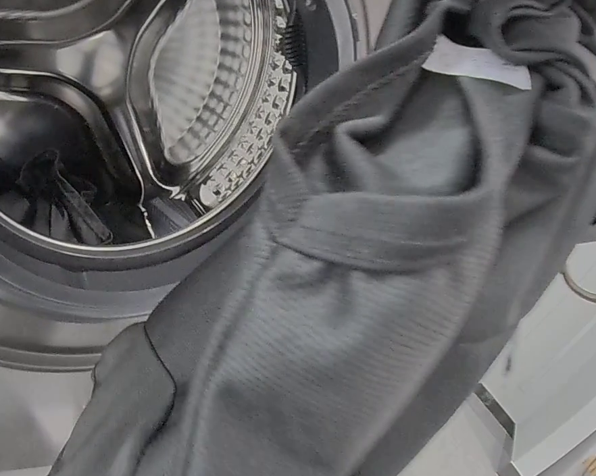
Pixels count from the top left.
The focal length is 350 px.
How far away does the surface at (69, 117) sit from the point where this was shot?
About 413 mm
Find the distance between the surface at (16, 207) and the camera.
About 340 mm
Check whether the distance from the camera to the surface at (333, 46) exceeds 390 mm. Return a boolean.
False
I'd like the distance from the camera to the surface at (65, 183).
About 348 mm
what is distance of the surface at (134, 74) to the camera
About 428 mm
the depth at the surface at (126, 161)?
About 501 mm
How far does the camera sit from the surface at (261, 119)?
About 548 mm
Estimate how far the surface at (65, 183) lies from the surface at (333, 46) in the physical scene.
About 305 mm
